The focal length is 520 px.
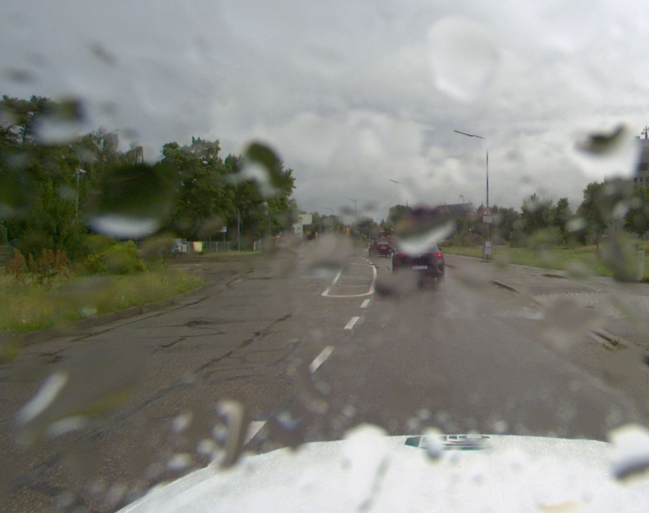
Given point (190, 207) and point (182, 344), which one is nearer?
point (182, 344)

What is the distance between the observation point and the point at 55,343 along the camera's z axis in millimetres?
9605

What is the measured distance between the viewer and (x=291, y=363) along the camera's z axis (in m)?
6.70

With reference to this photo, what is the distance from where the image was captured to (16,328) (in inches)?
398

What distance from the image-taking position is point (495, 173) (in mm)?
33711

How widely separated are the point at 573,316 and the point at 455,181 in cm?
2688

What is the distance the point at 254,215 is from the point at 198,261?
11.5 m

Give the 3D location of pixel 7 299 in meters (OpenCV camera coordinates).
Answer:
(-6.38, 0.84, 12.69)

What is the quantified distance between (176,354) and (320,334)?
2.17 m

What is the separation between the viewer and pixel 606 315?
8.58 metres

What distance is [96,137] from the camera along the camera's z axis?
8236cm

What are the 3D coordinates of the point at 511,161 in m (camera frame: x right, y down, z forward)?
(12.89, -6.44, 33.38)

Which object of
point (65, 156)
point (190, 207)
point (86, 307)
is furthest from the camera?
point (65, 156)

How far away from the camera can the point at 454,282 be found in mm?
16438

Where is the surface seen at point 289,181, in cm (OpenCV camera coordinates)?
(-436, -1113, 8051)

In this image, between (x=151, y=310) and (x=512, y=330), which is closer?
(x=512, y=330)

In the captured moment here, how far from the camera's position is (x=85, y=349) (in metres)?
8.96

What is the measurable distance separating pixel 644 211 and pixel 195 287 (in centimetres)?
6249

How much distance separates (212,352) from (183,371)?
102 cm

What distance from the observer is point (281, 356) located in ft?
23.6

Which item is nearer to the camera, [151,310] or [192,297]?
[151,310]

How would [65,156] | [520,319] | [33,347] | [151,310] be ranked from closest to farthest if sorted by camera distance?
1. [520,319]
2. [33,347]
3. [151,310]
4. [65,156]

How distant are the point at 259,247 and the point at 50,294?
4409 centimetres
